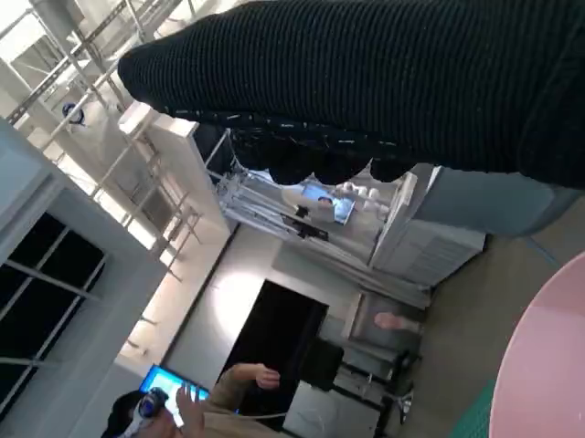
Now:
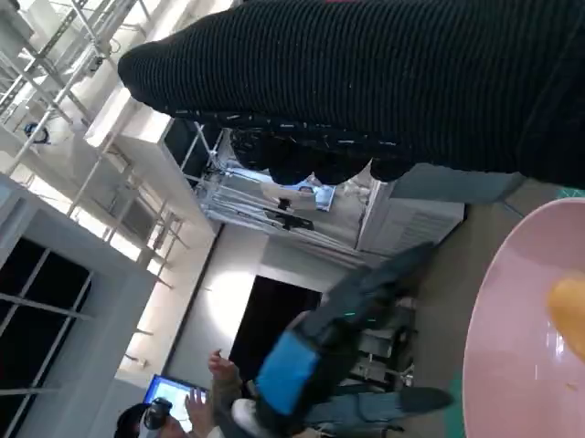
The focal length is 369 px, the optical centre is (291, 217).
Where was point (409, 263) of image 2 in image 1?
moved
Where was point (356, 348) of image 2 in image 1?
moved
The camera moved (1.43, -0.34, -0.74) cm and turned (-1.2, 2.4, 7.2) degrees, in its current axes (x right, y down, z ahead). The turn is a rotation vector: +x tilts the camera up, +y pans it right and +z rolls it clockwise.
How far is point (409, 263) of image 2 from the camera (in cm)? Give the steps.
In image 1: it moved, so can't triangulate
Depth ≈ 23.7 cm
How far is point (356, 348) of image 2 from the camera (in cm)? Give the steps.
In image 1: it moved, so can't triangulate
Depth ≈ 25.0 cm
